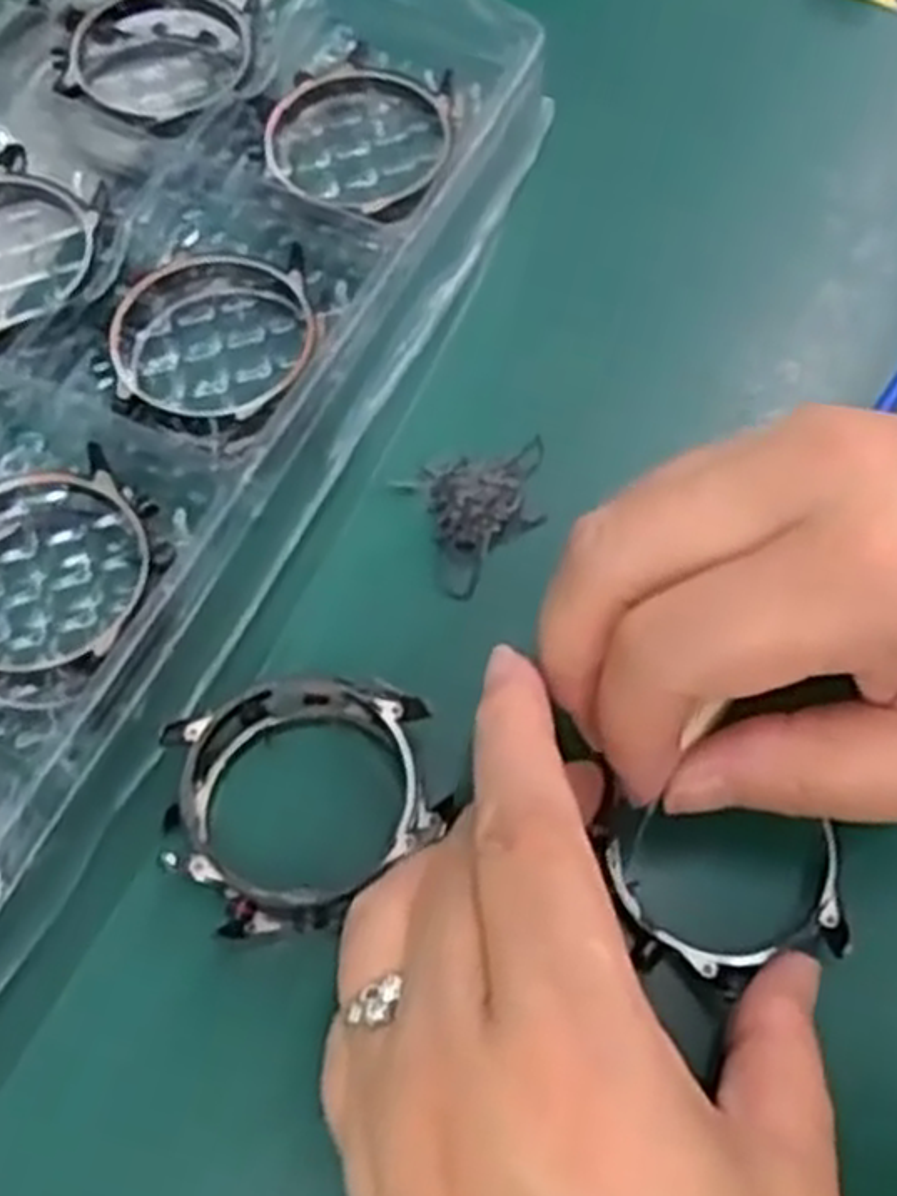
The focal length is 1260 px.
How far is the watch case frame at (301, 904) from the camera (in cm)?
25.0
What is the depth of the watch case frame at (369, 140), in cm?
31.5
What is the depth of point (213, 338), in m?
0.28
